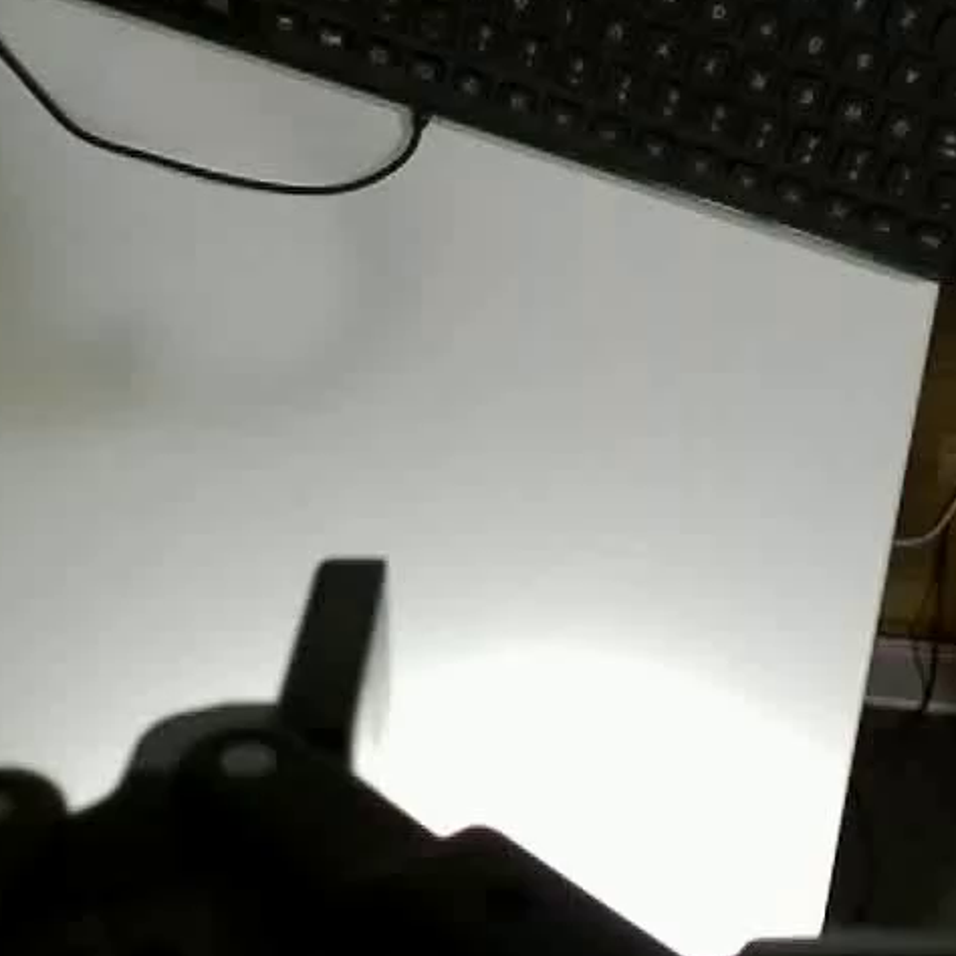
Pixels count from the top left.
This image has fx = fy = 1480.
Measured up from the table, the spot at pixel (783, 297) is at 0 millimeters.
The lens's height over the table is 563 millimeters.
